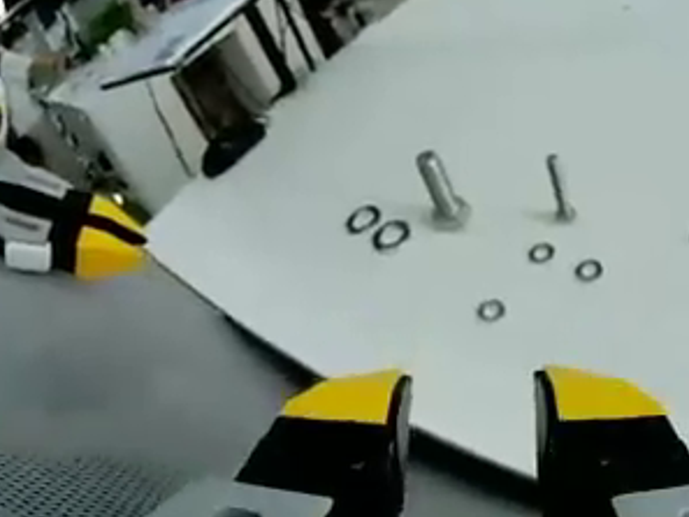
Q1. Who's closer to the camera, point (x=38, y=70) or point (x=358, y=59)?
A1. point (x=358, y=59)

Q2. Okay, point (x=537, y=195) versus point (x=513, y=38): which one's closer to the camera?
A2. point (x=537, y=195)

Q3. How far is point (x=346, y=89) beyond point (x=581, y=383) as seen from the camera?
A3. about 0.600 m

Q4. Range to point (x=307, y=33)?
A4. about 2.714 m

